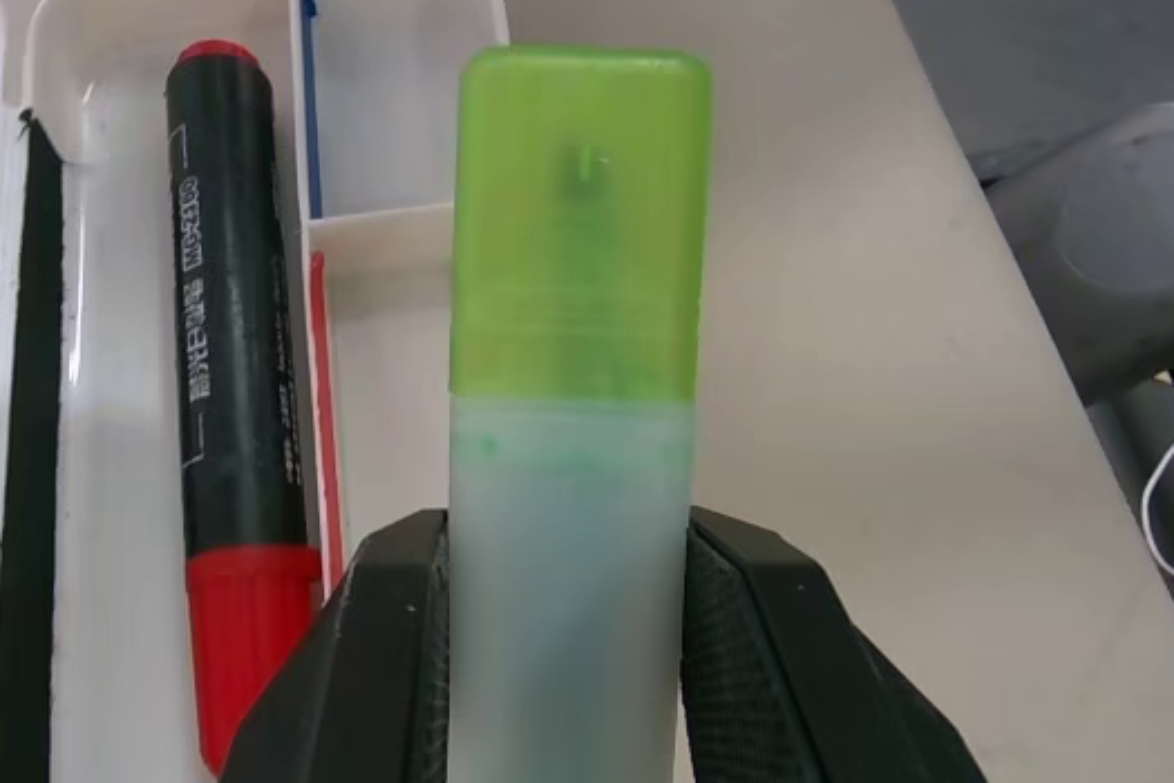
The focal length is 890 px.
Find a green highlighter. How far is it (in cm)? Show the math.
Position in the image: (580, 215)
Edge pixels: (450, 522), (685, 533)
Size in the image = √((685 − 450)² + (533 − 522)²) = 235 px
Physical size ≈ 2.4 cm
Depth = focal length × physical size ÷ size in the image = 890 × 2.4 ÷ 235 = 9.1 cm
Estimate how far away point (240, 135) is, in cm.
15.5
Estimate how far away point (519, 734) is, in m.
0.090
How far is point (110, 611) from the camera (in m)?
0.140
